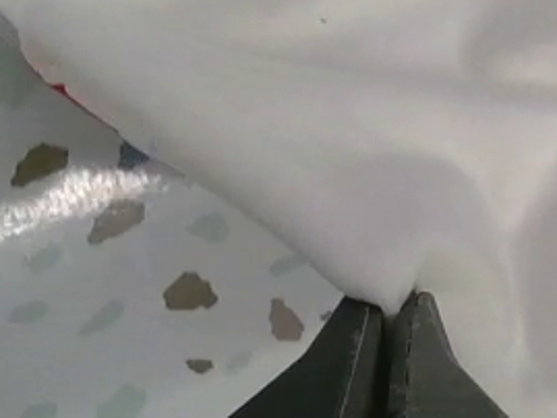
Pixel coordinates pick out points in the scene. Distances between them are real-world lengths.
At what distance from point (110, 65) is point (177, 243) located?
0.337 feet

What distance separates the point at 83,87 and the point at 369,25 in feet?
0.268

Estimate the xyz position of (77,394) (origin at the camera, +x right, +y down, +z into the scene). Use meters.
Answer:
(-0.067, 0.063, 0.298)

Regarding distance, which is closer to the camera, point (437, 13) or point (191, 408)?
point (437, 13)

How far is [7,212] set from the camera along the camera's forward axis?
10.86 inches

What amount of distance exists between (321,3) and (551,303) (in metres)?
0.123

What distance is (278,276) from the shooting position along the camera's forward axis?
0.316 metres

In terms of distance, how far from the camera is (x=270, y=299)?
12.50 inches

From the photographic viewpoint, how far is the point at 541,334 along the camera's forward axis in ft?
0.514

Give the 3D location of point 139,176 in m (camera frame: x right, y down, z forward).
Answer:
(-0.046, -0.011, 0.289)

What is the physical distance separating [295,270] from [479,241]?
6.55 inches

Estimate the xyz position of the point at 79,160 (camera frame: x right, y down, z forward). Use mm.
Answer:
(-64, -16, 280)

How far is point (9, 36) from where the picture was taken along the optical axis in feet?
0.867

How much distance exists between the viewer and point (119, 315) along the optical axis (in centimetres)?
29.7

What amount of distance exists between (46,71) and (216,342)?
115 millimetres

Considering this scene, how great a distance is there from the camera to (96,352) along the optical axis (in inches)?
11.69

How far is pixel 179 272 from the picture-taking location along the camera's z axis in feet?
0.988

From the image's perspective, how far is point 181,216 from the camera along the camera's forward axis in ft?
0.974

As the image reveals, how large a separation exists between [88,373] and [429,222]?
179mm
